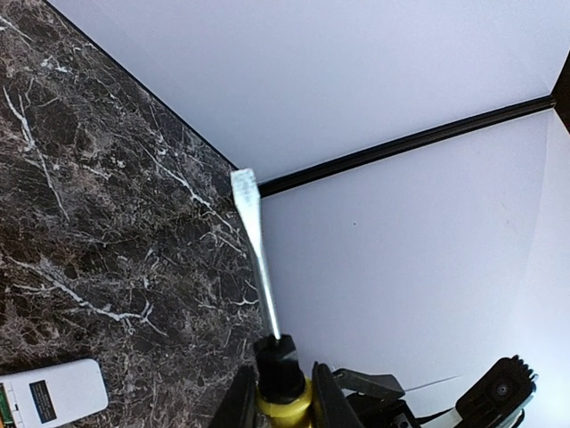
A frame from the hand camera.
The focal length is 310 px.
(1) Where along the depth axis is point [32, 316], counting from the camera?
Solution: 20.8 cm
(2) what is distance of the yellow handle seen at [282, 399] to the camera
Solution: 7.7 cm
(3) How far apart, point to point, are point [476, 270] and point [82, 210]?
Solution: 76.3 cm
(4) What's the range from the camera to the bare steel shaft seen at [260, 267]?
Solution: 8.3 cm
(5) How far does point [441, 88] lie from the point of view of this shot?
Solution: 59.8 cm
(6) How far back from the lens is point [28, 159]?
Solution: 24.2 cm
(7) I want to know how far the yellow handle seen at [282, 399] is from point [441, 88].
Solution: 73.1 cm
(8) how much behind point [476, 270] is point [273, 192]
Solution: 29.8 cm
